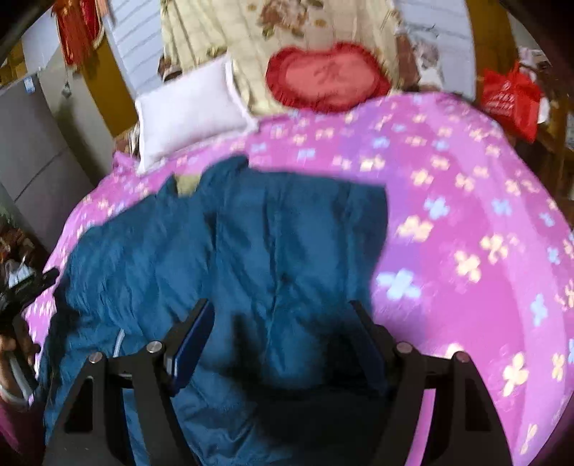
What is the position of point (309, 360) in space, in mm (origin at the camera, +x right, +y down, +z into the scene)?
(22, 78, 134)

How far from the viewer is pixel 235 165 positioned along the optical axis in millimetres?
336

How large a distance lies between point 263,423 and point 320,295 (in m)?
0.10

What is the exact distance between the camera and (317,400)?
0.12 meters

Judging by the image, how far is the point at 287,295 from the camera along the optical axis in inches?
6.71

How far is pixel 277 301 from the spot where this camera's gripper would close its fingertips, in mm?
42

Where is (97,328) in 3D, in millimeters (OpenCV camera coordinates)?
(-241, 112, 205)

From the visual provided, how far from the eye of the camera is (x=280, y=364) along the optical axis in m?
0.14

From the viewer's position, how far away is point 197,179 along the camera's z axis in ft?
1.27

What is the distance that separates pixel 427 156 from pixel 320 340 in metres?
0.37

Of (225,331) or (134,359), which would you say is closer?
(134,359)

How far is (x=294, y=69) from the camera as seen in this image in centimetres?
61.5

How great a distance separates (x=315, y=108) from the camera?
2.109 feet

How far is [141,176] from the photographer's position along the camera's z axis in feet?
1.96

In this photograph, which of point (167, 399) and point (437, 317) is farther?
point (437, 317)

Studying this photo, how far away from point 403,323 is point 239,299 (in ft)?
0.47

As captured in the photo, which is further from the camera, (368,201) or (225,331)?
(368,201)

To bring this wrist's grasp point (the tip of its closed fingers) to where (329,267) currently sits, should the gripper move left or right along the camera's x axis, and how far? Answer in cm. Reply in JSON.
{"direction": "right", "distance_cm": 4.1}

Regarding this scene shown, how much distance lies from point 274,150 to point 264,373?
0.41 metres

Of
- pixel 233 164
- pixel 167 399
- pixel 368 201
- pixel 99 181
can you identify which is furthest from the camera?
pixel 99 181

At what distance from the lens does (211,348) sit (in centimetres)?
16.0

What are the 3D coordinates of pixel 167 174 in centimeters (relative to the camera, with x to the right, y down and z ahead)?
(-29.8, -19.1, 52.2)

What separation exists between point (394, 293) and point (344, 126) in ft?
1.46

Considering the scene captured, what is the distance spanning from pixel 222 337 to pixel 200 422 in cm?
7.6

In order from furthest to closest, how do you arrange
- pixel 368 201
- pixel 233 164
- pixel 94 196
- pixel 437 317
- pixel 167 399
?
pixel 94 196
pixel 233 164
pixel 368 201
pixel 437 317
pixel 167 399

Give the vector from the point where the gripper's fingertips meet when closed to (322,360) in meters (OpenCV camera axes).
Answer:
(0.030, 0.041, 0.002)

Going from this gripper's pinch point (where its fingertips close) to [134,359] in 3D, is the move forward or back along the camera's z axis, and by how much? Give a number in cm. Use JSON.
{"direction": "back", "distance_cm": 6.9}
